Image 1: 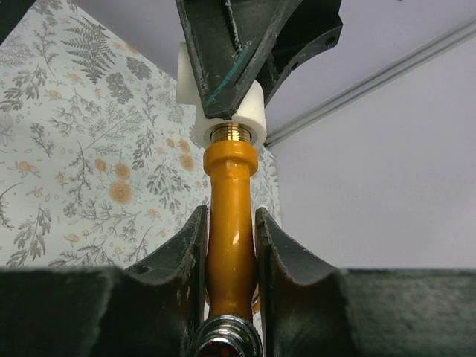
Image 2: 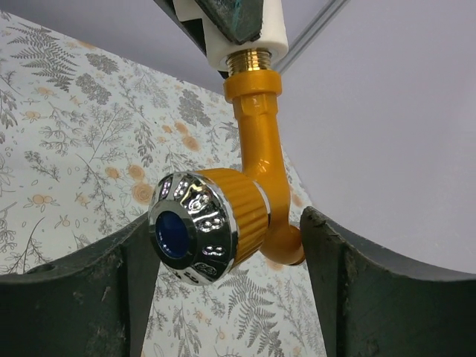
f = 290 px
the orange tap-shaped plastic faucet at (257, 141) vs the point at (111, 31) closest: The orange tap-shaped plastic faucet at (257, 141)
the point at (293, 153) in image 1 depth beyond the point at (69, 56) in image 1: 0.406 m
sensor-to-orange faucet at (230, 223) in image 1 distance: 0.124 m
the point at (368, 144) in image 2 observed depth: 0.677 m
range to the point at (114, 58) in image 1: 0.584 m
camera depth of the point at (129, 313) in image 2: 0.098 m
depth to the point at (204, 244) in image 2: 0.088 m
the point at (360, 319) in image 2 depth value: 0.081 m
